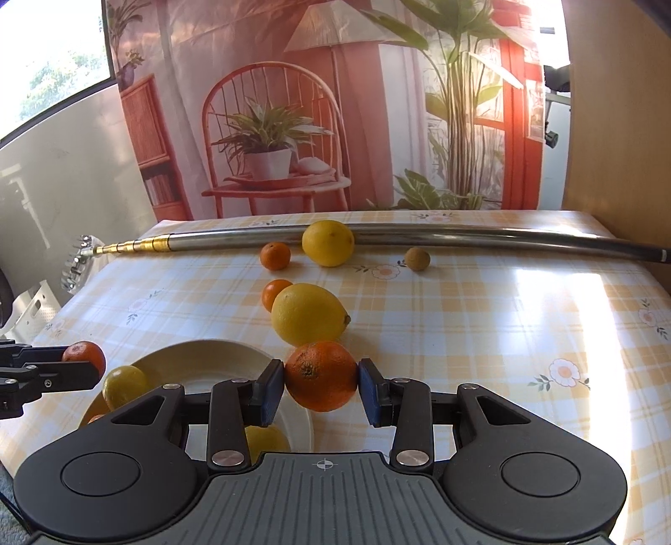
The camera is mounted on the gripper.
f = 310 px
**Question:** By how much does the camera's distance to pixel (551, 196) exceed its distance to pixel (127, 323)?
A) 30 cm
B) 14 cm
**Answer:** A

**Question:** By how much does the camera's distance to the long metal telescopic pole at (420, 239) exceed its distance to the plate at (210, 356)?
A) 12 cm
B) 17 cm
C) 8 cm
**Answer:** A

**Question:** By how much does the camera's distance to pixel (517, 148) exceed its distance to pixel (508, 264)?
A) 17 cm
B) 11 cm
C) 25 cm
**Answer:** C

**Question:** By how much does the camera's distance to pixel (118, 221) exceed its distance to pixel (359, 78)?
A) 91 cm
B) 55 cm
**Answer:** B

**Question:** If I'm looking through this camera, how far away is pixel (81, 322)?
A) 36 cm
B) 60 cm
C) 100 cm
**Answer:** A

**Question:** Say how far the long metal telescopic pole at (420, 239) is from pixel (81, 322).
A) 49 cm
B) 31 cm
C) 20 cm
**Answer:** A

